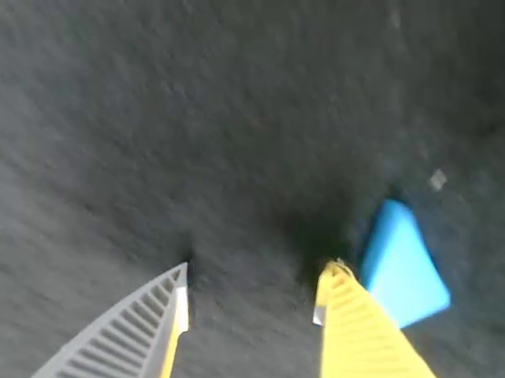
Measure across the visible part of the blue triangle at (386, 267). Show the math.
Physical size ~ 1.9 cm
Opposite edges: (361, 280), (427, 249)
Apparent size = sqrt((427 - 361)**2 + (280 - 249)**2) = 73 px
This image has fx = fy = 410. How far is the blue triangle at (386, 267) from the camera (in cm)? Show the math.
Distance from the camera = focal length * physical size / apparent size = 410 * 1.9 / 73 = 10.7 cm
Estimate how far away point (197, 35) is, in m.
0.092
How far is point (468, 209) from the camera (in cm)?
10.6
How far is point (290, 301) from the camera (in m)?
0.120
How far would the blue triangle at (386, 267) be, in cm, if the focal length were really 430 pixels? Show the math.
Distance from the camera = focal length * physical size / apparent size = 430 * 1.9 / 73 = 11.2 cm
